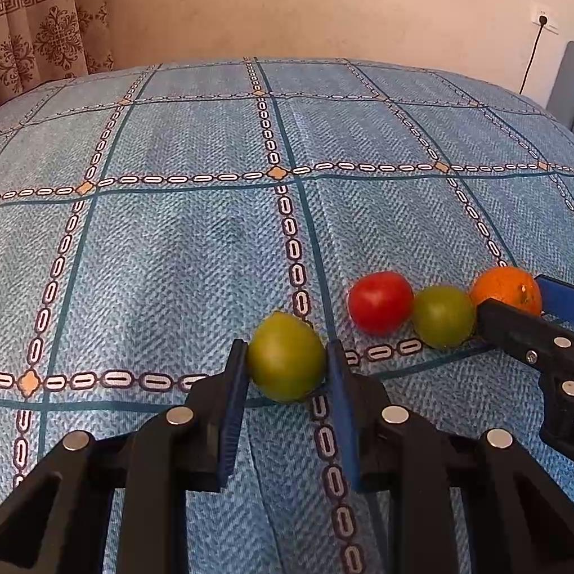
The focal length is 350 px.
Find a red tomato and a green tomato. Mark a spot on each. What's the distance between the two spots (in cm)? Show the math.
Red tomato: at (380, 300), depth ≈ 13.5 cm
Green tomato: at (286, 356), depth ≈ 11.0 cm
Difference across the image ≈ 4.1 cm
Depth difference = 13.5 − 11.0 = 2.5 cm
Distance = √(difference across the image² + depth difference²) = √(4.1² + 2.5²) = 4.8 cm
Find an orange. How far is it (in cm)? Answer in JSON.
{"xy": [508, 285], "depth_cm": 13.4}
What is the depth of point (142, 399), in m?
0.12
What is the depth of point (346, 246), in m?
0.18
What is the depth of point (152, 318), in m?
0.14
